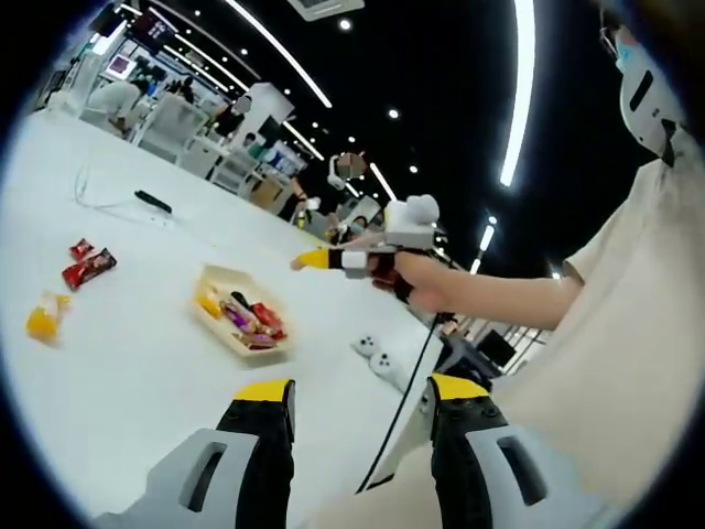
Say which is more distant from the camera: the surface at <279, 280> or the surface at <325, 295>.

the surface at <325, 295>

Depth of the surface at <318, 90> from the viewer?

3.16 m

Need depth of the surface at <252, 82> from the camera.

3.59 m

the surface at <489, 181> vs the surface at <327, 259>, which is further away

the surface at <489, 181>

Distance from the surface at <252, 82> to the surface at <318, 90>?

2.06 m

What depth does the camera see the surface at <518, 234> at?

3.44 m

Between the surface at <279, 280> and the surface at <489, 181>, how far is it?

3.66 m

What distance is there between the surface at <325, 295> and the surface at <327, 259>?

0.48 m

